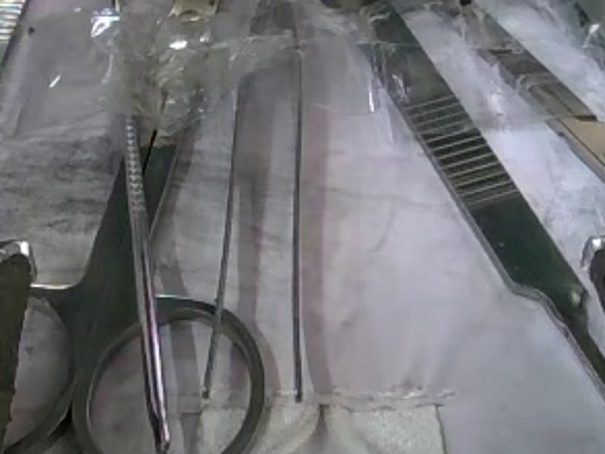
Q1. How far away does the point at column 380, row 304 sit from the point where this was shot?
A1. approx. 4.2 inches

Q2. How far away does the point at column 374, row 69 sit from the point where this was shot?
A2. approx. 5.3 inches

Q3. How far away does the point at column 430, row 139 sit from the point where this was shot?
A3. approx. 4.9 inches

